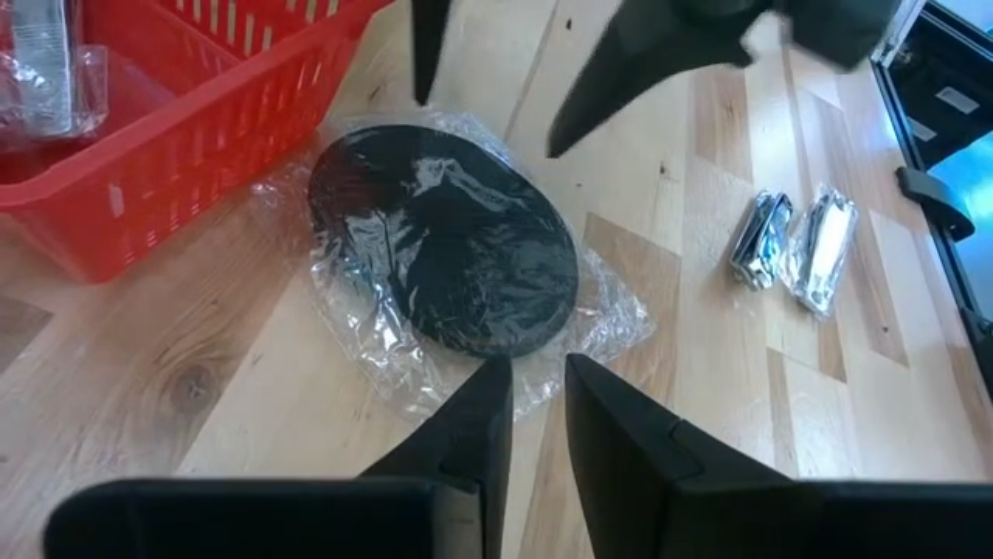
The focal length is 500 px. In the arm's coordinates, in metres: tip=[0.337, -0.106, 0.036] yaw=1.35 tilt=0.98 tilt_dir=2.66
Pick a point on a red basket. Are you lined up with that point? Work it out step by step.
Red basket: at (211, 39)
Going straight down, the gripper lands at: (477, 433)
Error right in the picture: about -0.105 m
Error up in the picture: about 0.123 m
Picture right, in the arm's axes = (cos(yaw), sin(yaw)) = (cos(1.35), sin(1.35)) = (0.219, 0.976)
Picture up, in the arm's axes = (-sin(yaw), cos(yaw)) = (-0.976, 0.219)
Move = error right * picture right + error up * picture up = -0.105 * (0.219, 0.976) + 0.123 * (-0.976, 0.219) = (-0.143, -0.076) m
Target = tip + move = (0.337, -0.106) + (-0.143, -0.076) = (0.194, -0.182) m
Distance to move = sqrt((-0.143)^2 + (-0.076)^2) = 0.162 m
Lined up (within 0.02 m)? 0.162 >= 0.02, so no
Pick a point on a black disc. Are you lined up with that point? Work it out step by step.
Black disc: at (453, 233)
Going straight down, the gripper lands at: (477, 433)
Error right in the picture: about -0.013 m
Error up in the picture: about 0.063 m
Picture right, in the arm's axes = (cos(yaw), sin(yaw)) = (cos(1.35), sin(1.35)) = (0.219, 0.976)
Picture up, in the arm's axes = (-sin(yaw), cos(yaw)) = (-0.976, 0.219)
Move = error right * picture right + error up * picture up = -0.013 * (0.219, 0.976) + 0.063 * (-0.976, 0.219) = (-0.064, 0.001) m
Target = tip + move = (0.337, -0.106) + (-0.064, 0.001) = (0.273, -0.105) m
Distance to move = sqrt((-0.064)^2 + 0.001^2) = 0.064 m
Lined up (within 0.02 m)? 0.064 >= 0.02, so no
